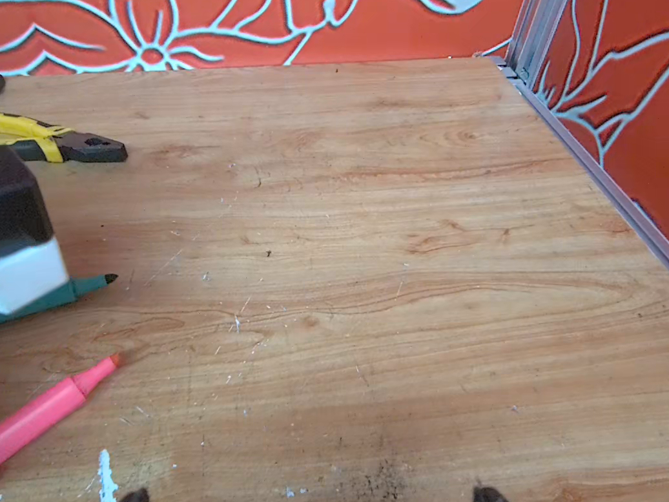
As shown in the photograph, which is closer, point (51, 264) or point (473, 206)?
point (51, 264)

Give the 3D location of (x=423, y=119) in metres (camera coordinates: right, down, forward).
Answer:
(0.087, -0.122, 0.441)

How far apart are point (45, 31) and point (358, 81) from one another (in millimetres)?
350

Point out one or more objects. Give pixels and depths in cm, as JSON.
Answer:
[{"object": "table", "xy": [376, 210], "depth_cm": 34.9}]

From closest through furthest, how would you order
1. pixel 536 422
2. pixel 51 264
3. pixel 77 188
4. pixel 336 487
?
pixel 51 264
pixel 336 487
pixel 536 422
pixel 77 188

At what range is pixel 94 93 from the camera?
443 millimetres

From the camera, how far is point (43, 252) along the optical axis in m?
0.15

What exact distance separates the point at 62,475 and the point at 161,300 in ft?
0.35

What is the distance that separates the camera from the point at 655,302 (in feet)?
1.00

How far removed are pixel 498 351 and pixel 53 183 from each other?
35.9cm

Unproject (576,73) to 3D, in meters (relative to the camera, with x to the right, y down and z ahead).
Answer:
(0.275, -0.189, 0.517)

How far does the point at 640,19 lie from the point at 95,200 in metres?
0.52

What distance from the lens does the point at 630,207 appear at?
0.45 meters

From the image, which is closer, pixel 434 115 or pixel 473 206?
pixel 473 206

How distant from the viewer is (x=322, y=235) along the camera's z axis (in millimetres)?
328

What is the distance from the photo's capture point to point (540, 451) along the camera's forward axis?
0.763 ft

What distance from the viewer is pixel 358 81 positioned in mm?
487

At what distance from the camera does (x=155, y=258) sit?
0.30 metres
